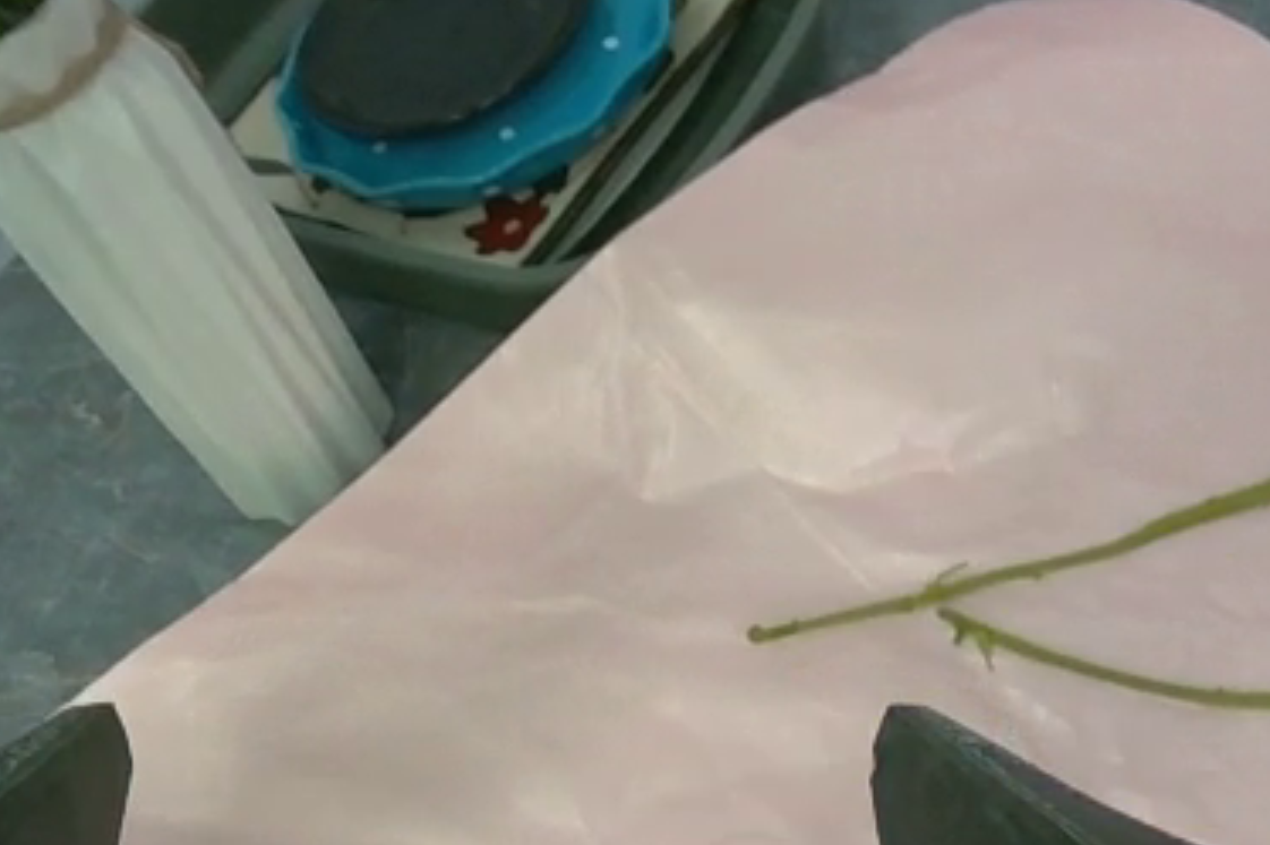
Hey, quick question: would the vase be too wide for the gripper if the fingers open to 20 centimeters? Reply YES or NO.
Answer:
NO.
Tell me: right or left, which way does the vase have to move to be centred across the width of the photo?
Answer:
Right.
